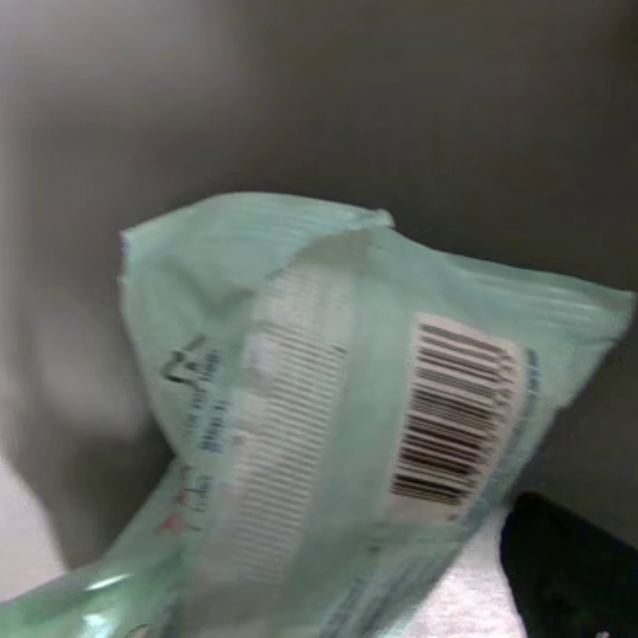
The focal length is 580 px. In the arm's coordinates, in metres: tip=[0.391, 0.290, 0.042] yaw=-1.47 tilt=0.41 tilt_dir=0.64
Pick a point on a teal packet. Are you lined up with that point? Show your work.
Teal packet: at (365, 362)
Spot straight below the gripper: (231, 523)
Error right in the image ≈ 0.021 m
Error up in the image ≈ 0.030 m
Image right, in the arm's axes = (cos(yaw), sin(yaw)) = (cos(-1.47), sin(-1.47)) = (0.101, -0.995)
Image up, in the arm's axes = (-sin(yaw), cos(yaw)) = (0.995, 0.101)
Move = error right × image right + error up × image up = 0.021 × (0.101, -0.995) + 0.030 × (0.995, 0.101) = (0.032, -0.018) m
Goal = tip + move = (0.391, 0.290) + (0.032, -0.018) = (0.423, 0.272) m
Distance to move = √(0.032² + (-0.018)²) = 0.037 m
Lined up (within 0.02 m)? 0.037 ≥ 0.02, so no
